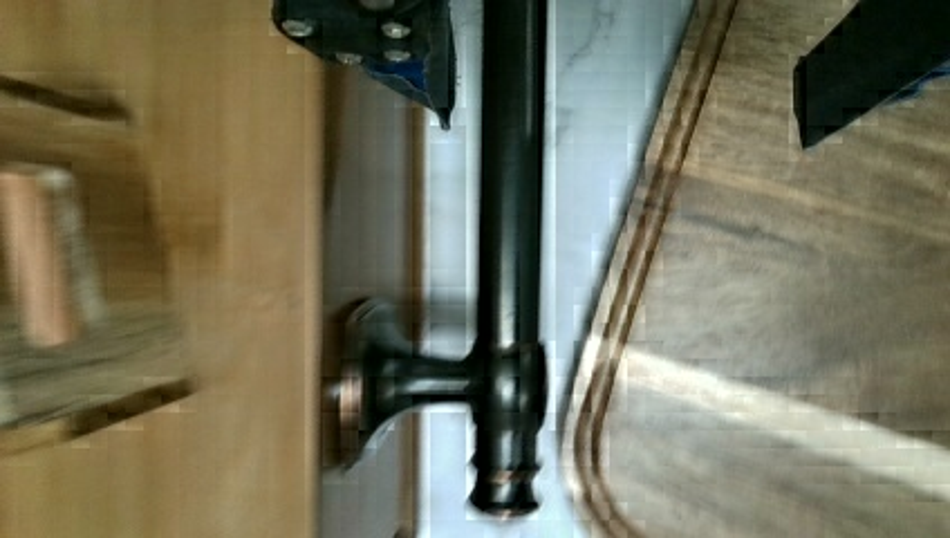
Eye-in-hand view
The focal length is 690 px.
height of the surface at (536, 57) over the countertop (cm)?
~7.7 centimeters
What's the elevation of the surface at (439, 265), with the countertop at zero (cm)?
~0.0 centimeters
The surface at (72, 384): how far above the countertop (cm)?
~15.1 centimeters
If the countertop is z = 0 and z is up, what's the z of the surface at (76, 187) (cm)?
~14.1 centimeters
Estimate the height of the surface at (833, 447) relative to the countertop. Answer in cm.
~2.1 centimeters
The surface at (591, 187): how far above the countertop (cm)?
~0.0 centimeters
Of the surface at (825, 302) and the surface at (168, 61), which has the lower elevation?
the surface at (825, 302)
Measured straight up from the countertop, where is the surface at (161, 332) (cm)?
~12.4 centimeters
